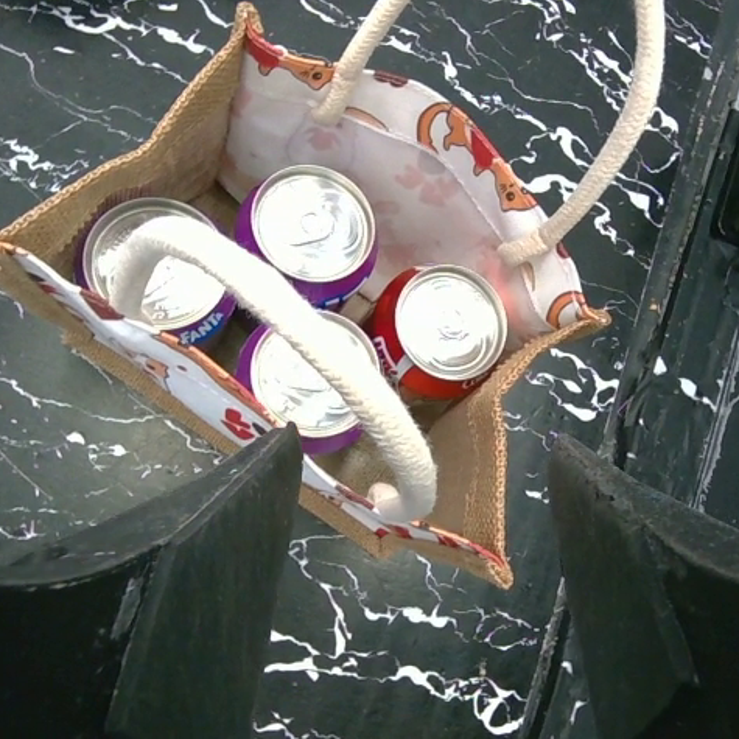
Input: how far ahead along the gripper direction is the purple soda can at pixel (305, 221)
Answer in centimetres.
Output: 13.6cm.
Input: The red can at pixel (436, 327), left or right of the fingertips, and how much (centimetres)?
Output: Right 0.5cm.
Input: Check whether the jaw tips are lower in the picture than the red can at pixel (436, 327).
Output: Yes.
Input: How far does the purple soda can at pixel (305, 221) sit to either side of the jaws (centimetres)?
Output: Left 5.2cm.
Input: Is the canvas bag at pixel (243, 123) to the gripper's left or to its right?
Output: Left.
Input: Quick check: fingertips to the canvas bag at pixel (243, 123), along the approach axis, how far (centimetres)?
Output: 18.3cm.
